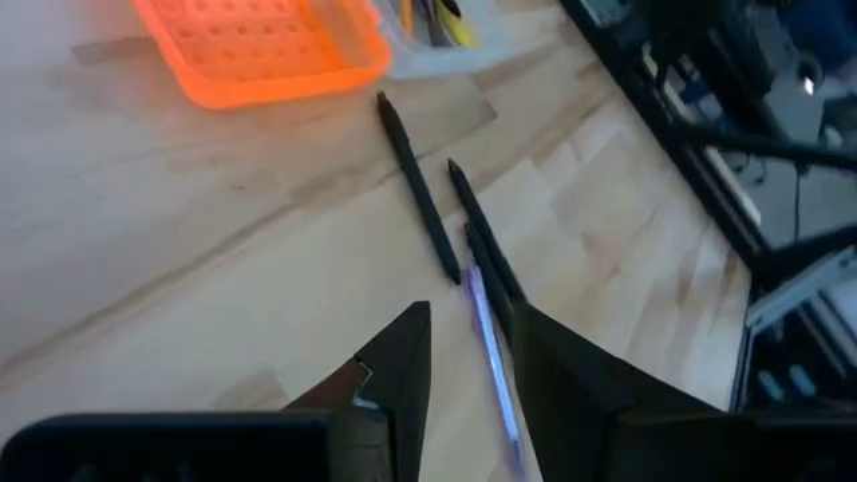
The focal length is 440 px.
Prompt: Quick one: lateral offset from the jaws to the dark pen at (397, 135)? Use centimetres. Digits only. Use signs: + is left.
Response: 3.6

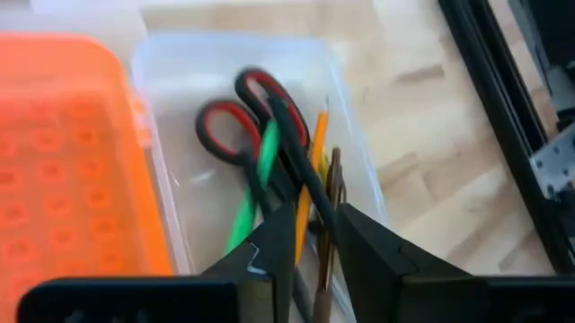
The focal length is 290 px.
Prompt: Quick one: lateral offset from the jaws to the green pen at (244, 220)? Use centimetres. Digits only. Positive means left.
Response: 4.1

